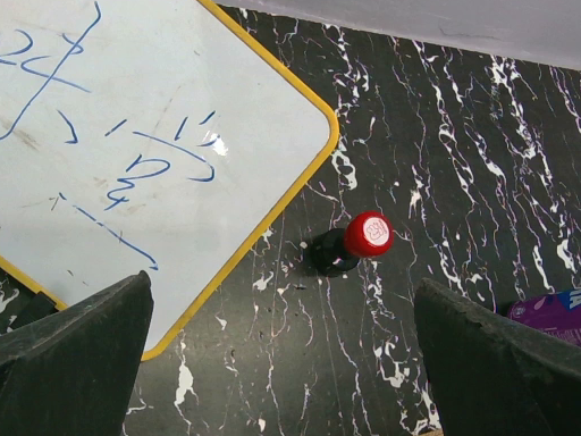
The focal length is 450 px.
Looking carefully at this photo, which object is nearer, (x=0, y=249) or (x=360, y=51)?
(x=0, y=249)

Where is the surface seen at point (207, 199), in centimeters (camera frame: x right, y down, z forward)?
(-5.2, -1.2, 28.0)

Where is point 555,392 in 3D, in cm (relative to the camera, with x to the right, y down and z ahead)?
(4.0, 2.7, 6.7)

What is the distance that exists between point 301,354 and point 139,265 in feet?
0.52

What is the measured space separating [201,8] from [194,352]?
236 mm

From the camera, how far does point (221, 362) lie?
0.34 meters

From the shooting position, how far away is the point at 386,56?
528 mm

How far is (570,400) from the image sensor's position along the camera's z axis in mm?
63

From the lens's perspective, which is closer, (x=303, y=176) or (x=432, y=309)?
(x=432, y=309)

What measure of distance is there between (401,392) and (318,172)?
0.22 metres

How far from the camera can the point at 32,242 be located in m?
0.28

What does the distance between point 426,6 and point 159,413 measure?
50.4cm

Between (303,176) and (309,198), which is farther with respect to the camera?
(309,198)

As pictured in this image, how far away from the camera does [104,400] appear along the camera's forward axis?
0.11 meters

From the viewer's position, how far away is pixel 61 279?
0.918ft

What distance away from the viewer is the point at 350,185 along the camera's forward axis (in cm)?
44.3

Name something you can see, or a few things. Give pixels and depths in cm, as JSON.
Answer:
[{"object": "whiteboard", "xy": [101, 126], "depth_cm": 27.2}, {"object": "bottle", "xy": [364, 235], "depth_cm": 33.8}]

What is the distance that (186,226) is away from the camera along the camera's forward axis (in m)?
0.28
